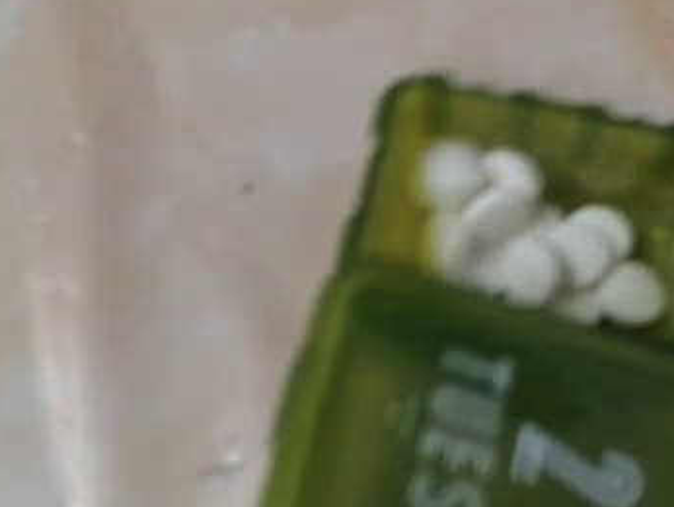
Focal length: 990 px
### Now find how far the containers at column 503, row 457 is from the spot at pixel column 8, row 344. I need it in cm. Roughly is fine.
Estimated: 7cm.

### What is the Euclidean distance between the spot at pixel column 519, row 168 and the spot at pixel column 108, row 129? I need it in cm. Roughly is fine.
Estimated: 6cm.

### Along the viewing direction, how far away is the containers at column 503, row 457? I need it in cm. Roughly is fine.
Depth: 8cm.

### Which is closer to the camera if you compare the spot at pixel column 8, row 344 and the spot at pixel column 376, row 293?
That would be the spot at pixel column 376, row 293.

### Please report the distance between the lens and the spot at pixel column 519, row 168. I need it in cm. Roughly is fine.
About 10cm from the camera.

### Would you say the spot at pixel column 437, row 10 is behind the spot at pixel column 476, row 385, depth-wise, from the camera's view? Yes or no?
yes

### Tell me which of the spot at pixel column 509, row 139 and the spot at pixel column 108, row 129 sits nearer to the lens.
The spot at pixel column 509, row 139, it seems.

